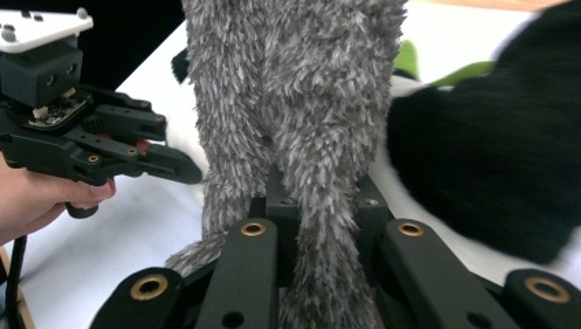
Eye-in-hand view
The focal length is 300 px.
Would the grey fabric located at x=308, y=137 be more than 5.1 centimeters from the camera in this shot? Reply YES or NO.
YES

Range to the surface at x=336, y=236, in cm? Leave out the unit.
7.6

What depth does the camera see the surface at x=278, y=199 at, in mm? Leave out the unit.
82

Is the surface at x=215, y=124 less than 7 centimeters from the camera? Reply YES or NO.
NO

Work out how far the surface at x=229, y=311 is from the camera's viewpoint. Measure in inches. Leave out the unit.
1.9

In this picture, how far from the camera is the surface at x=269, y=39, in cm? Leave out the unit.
9.1

